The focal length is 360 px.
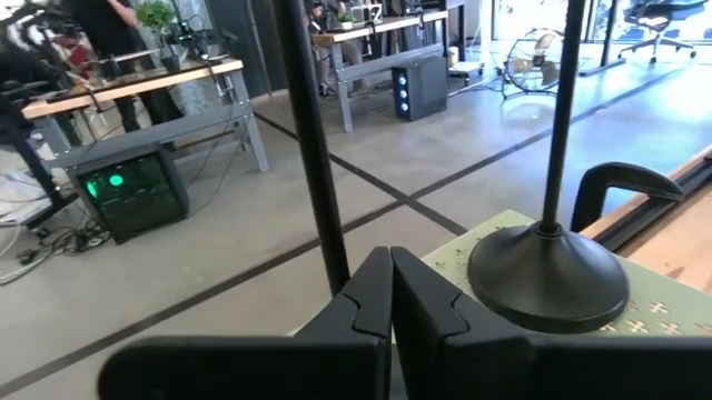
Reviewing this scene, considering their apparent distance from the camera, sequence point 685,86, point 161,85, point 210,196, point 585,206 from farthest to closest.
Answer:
1. point 685,86
2. point 210,196
3. point 161,85
4. point 585,206

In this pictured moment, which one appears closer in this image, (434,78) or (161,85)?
(161,85)

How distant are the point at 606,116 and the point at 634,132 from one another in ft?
1.273

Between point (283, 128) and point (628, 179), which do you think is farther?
point (283, 128)

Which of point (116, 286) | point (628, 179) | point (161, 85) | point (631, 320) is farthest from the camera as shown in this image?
point (161, 85)

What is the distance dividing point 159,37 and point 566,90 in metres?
2.969

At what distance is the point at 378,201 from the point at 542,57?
243.0 centimetres

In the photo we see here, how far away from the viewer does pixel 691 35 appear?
360.6 cm

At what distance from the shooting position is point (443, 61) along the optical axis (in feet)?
11.110

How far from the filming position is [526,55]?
3522 mm

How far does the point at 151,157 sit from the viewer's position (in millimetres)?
2200

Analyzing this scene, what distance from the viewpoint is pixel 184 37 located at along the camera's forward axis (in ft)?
8.488

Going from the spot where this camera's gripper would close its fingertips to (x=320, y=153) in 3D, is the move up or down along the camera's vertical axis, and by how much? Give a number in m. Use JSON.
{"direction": "up", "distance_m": 0.030}

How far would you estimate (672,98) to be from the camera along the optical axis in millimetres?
2956

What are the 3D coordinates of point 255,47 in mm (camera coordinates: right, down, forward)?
(-1185, -1803, 4129)

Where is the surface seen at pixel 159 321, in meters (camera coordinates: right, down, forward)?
(-0.877, 0.522, 1.579)

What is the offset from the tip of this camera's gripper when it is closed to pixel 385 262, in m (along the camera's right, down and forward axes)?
(-0.003, -0.004, -0.017)

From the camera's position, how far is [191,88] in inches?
107.47

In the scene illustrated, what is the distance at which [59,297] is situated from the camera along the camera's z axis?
72.09 inches

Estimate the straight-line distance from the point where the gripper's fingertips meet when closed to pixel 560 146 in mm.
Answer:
86

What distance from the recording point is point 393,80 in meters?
3.413

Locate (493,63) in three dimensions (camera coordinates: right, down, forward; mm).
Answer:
(1600, -1655, 4240)

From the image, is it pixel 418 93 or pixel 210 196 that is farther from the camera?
pixel 418 93

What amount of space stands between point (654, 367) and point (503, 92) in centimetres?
412.1

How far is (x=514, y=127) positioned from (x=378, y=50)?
4.802 feet

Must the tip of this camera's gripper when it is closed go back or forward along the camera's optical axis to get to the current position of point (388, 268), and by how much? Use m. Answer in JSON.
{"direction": "back", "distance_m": 0.022}

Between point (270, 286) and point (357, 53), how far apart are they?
2.409m
